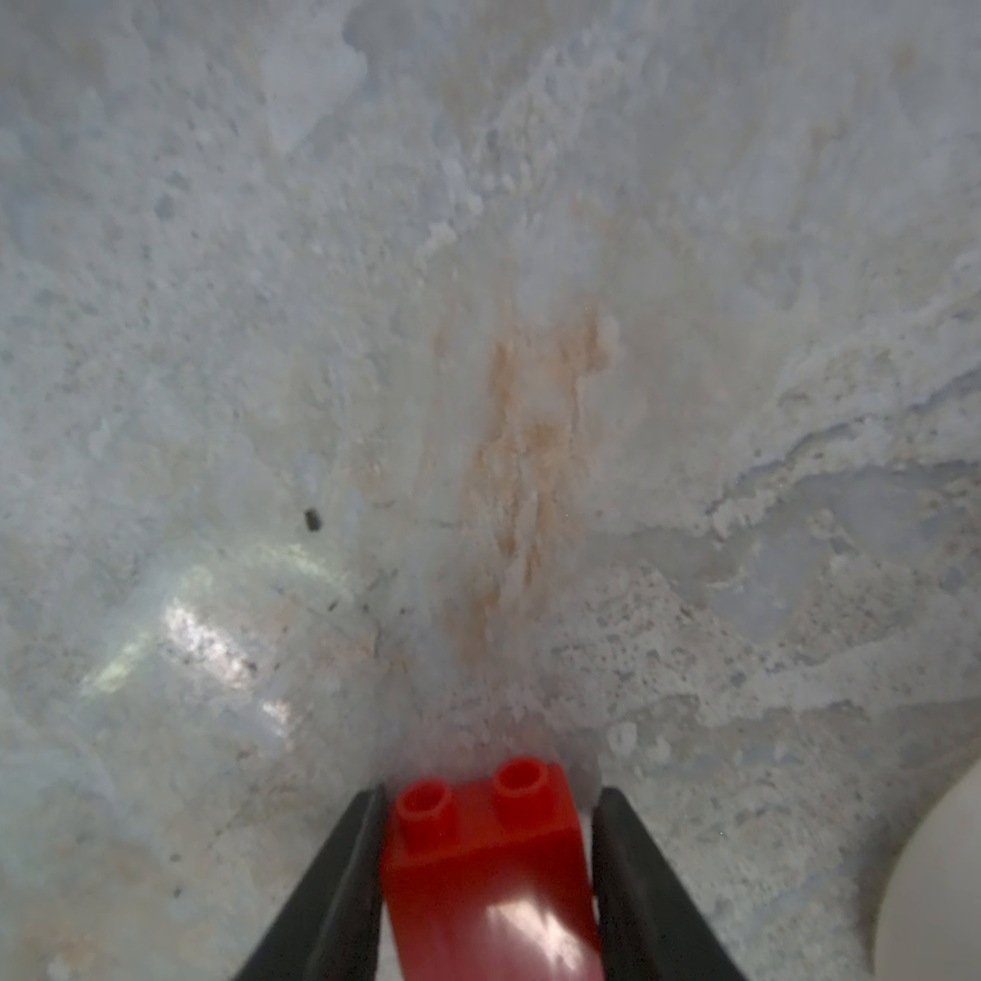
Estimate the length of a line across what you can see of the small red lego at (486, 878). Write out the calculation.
Physical size: about 3.0 cm
Edge pixels: (383, 893), (585, 865)
Size in pixels = sqrt((585 - 383)^2 + (893 - 865)^2) = 204 px
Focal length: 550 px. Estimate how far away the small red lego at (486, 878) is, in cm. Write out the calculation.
Depth = focal length * physical size / size in pixels = 550 * 3.0 / 204 = 8.1 cm
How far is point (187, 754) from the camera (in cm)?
9.3
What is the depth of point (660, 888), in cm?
6.9
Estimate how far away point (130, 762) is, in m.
0.092
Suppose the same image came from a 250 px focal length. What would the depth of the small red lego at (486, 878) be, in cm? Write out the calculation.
Depth = focal length * physical size / size in pixels = 250 * 3.0 / 204 = 3.7 cm
